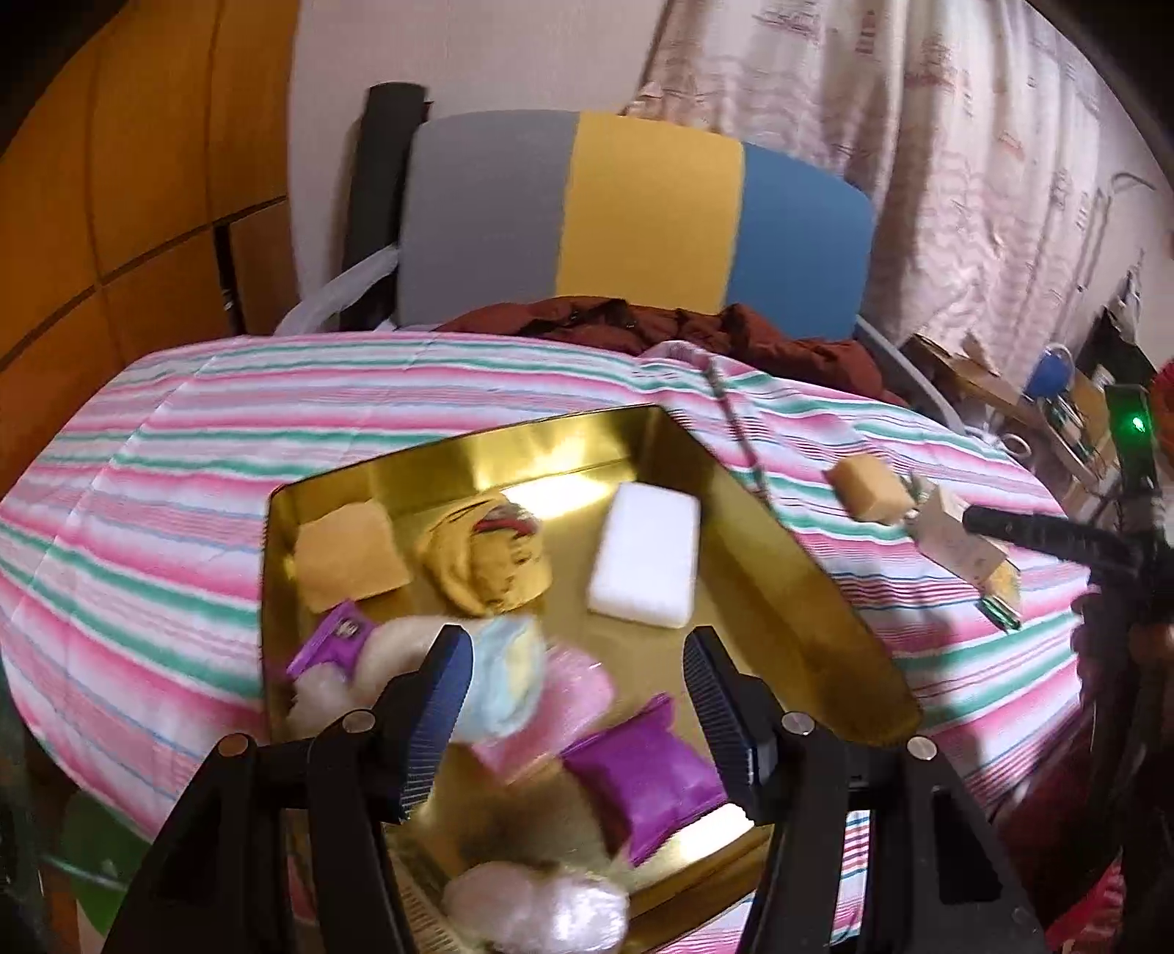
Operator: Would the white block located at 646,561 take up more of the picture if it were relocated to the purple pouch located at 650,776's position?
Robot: yes
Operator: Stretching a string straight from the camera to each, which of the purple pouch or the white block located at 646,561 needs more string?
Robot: the white block
